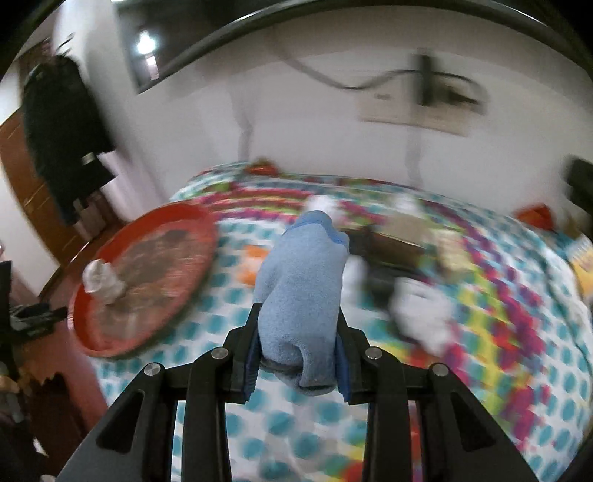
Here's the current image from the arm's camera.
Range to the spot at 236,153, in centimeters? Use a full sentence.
The spot at 236,153 is at a depth of 51.3 centimeters.
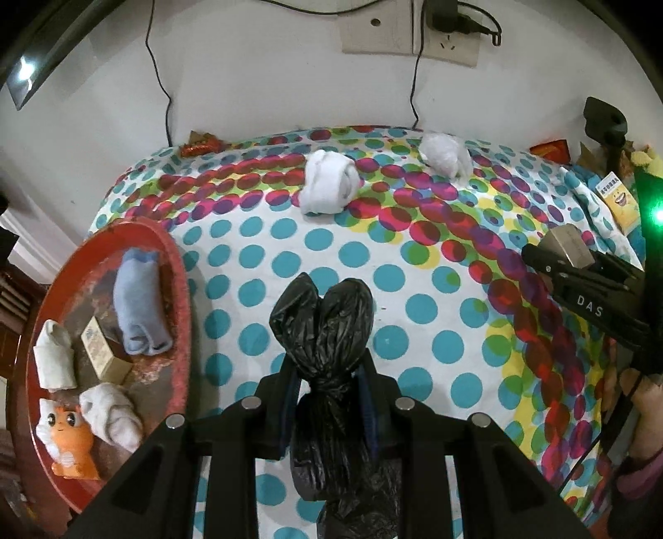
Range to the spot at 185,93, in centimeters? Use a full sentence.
The spot at 185,93 is at a depth of 24.3 centimeters.
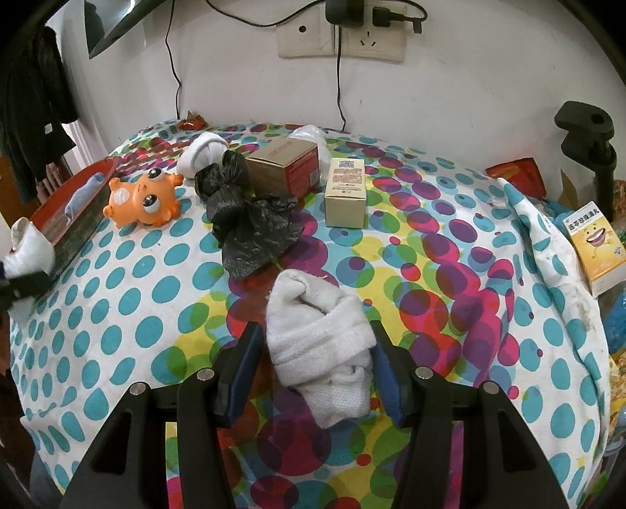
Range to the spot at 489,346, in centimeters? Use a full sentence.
The spot at 489,346 is at a depth of 9.7 centimeters.
